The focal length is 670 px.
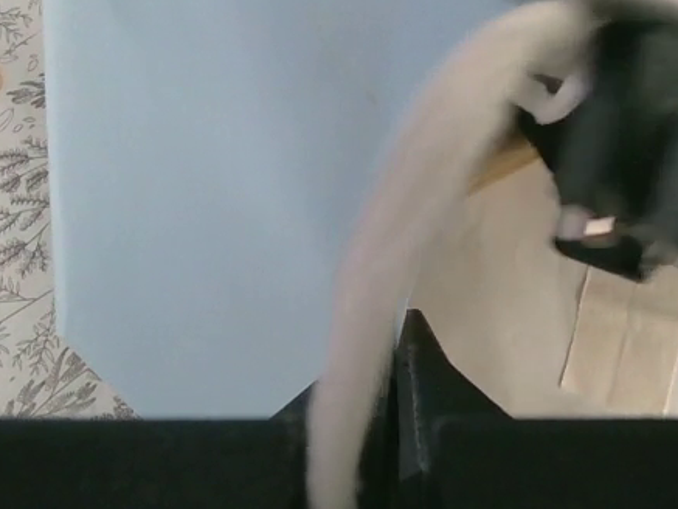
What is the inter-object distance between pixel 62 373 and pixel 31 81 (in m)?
0.184

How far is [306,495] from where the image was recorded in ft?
0.138

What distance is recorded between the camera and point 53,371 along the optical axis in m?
0.413

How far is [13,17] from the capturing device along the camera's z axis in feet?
1.468

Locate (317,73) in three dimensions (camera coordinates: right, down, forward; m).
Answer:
(-0.006, -0.055, 0.201)

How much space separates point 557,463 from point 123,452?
0.022 m

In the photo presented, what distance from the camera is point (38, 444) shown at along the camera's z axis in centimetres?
3.6

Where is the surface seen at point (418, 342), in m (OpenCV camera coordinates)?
(0.014, 0.016, 0.119)

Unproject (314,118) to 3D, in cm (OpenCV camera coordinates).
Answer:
(-0.7, -4.2, 20.5)

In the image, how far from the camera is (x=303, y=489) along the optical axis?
0.041m

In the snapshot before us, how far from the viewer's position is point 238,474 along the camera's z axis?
3.4cm

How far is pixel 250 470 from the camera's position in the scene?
34mm

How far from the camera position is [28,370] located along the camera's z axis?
41.5 centimetres

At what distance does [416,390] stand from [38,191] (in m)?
0.391

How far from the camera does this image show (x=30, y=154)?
1.416ft

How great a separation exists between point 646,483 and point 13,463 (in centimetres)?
3.1
